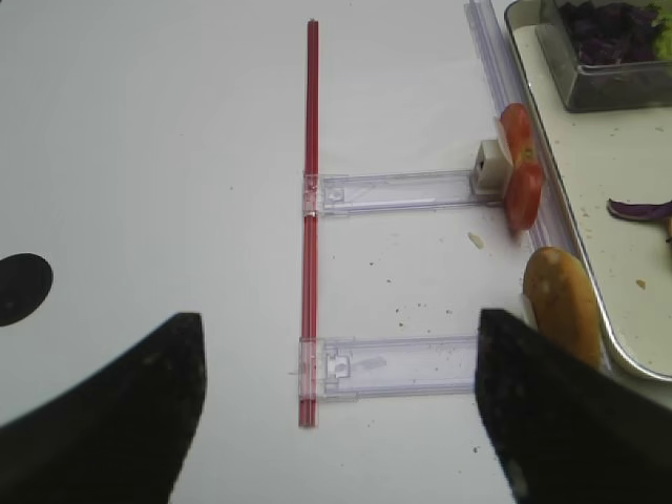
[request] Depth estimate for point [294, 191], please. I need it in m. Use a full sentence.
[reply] Point [294, 191] is at a depth of 0.416 m.
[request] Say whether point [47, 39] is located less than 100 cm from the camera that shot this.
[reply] yes
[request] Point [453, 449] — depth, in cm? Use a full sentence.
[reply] Point [453, 449] lies at roughly 30.4 cm from the camera.
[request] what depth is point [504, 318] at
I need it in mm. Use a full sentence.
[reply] Point [504, 318] has a depth from the camera of 109 mm.
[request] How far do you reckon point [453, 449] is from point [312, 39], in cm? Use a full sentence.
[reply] As the crow flies, point [453, 449] to point [312, 39] is 39.7 cm.
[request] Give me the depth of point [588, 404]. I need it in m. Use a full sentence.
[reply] Point [588, 404] has a depth from the camera of 0.076 m.
